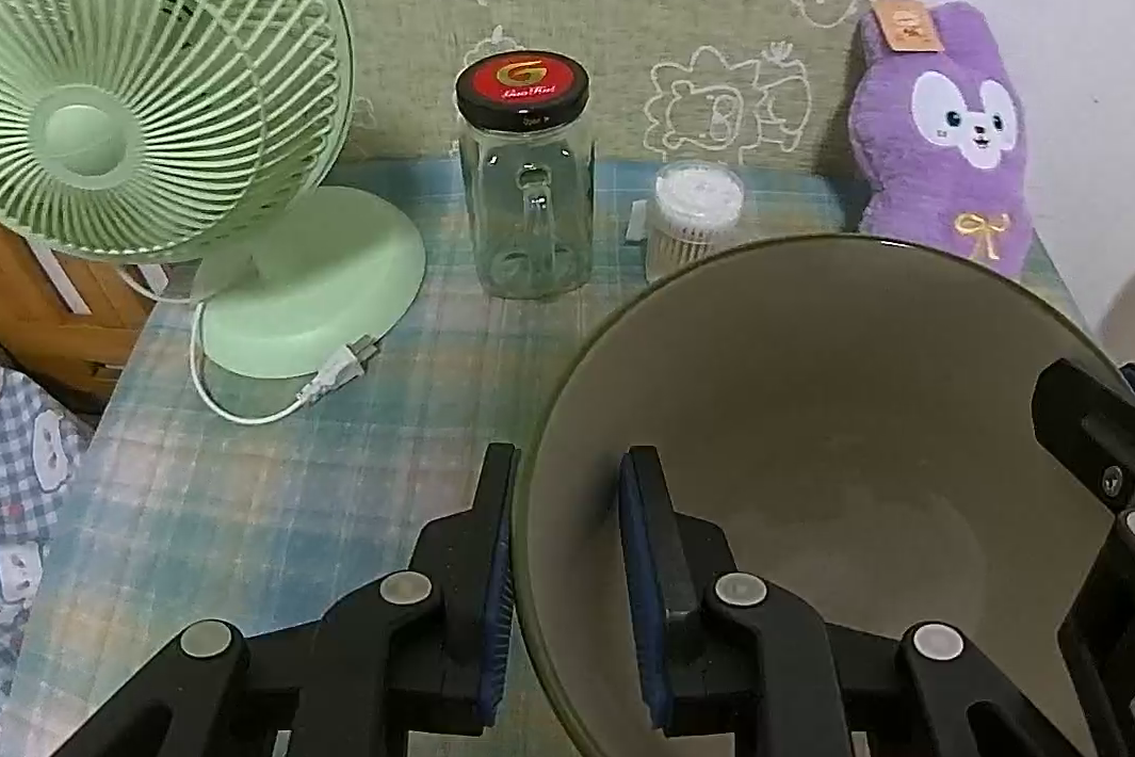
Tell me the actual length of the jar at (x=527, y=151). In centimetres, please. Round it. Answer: 15 centimetres
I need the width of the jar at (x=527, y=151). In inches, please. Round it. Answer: 3 inches
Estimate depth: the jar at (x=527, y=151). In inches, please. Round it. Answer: 13 inches
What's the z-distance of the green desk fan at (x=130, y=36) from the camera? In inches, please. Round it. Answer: 7 inches
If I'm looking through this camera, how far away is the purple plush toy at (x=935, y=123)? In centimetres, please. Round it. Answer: 35 centimetres
